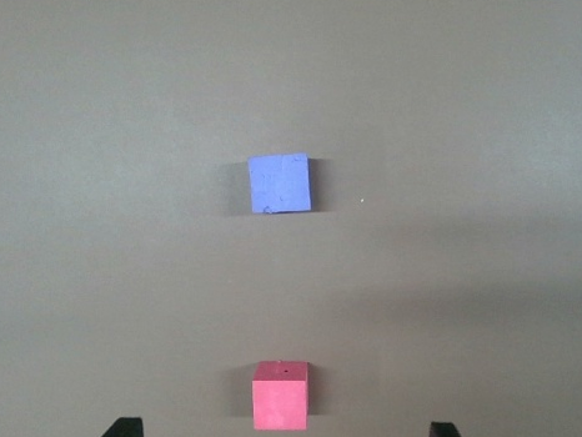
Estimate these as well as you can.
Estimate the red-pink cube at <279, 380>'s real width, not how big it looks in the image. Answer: around 6.0 cm
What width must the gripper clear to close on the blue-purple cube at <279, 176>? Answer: around 6.0 cm
